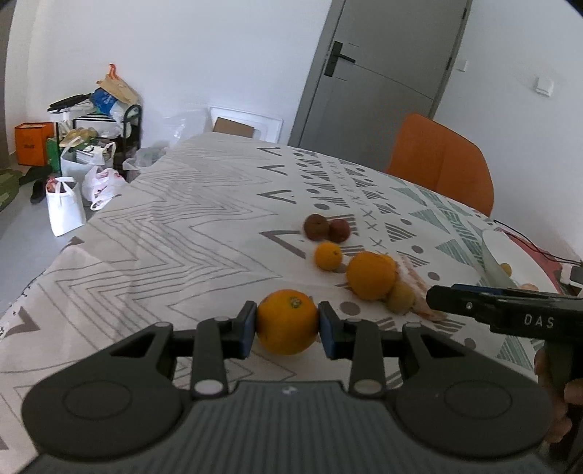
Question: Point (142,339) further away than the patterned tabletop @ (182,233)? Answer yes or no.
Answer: no

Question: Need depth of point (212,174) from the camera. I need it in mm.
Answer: It's 328 millimetres away.

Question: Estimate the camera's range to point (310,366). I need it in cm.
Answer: Close to 16.0 centimetres.

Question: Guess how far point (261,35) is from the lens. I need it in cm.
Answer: Looks like 122.6 centimetres.

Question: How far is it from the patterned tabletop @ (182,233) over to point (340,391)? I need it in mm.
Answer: ~202 millimetres

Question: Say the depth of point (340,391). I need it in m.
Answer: The depth is 0.058 metres.

